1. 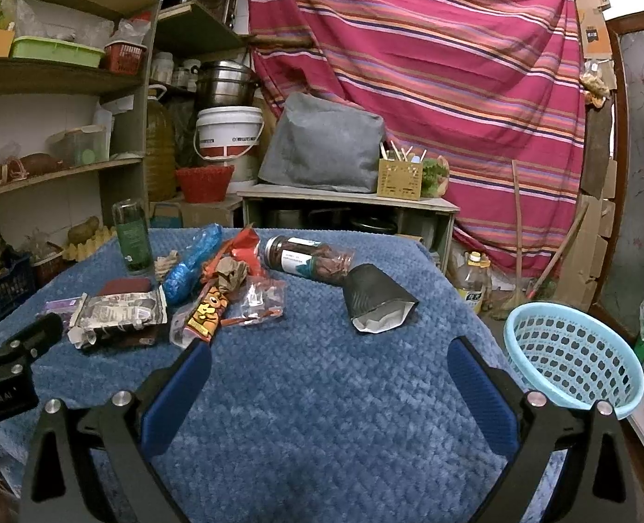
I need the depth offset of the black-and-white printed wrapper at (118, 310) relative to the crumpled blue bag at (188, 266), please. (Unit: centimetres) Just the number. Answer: -10.2
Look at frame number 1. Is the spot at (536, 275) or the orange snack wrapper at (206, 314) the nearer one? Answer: orange snack wrapper at (206, 314)
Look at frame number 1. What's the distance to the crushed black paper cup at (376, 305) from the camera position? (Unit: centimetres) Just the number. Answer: 30.1
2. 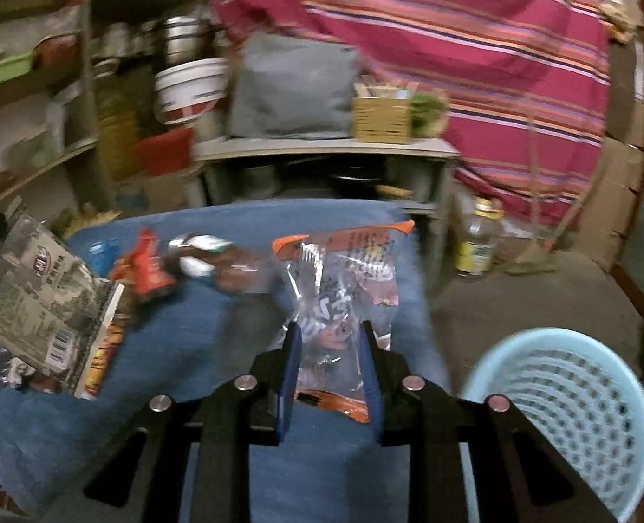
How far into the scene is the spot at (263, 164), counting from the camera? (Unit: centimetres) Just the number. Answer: 91.4
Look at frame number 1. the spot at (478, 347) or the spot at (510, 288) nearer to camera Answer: spot at (478, 347)
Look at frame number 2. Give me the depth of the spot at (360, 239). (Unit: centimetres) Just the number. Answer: 14.8
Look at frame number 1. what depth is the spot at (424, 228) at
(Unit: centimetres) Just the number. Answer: 99.3
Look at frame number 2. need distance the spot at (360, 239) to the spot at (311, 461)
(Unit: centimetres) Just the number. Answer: 15.8
